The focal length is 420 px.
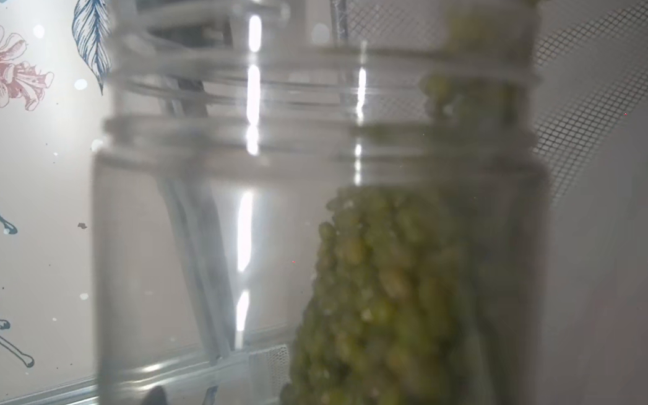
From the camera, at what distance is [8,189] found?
46.9 cm

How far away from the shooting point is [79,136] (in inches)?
18.38

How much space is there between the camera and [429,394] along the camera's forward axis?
4.33 inches

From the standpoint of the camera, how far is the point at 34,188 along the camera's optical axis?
476 mm

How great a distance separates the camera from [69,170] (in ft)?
1.569

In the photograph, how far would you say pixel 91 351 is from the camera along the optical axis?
57.3cm

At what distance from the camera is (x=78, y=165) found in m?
0.478

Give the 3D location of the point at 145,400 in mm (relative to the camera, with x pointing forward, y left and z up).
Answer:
(152, 65, -66)

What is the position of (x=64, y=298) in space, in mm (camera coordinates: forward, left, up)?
(536, 341, -116)

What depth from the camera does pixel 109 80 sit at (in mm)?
449

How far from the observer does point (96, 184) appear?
486 mm
